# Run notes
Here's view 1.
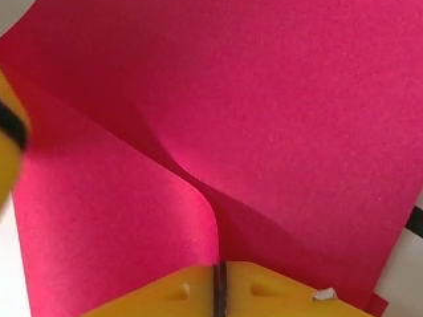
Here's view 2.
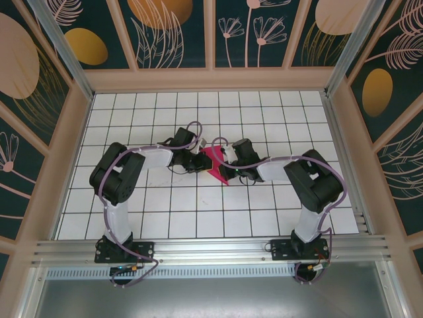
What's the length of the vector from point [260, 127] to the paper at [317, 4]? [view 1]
2.6 cm.
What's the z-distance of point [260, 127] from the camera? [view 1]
9.8 cm.
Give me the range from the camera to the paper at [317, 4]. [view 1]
9.6 cm.
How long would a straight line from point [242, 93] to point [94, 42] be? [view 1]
3.8 cm.
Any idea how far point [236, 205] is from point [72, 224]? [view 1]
3.6 cm.
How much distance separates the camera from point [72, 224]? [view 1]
11.0 cm.
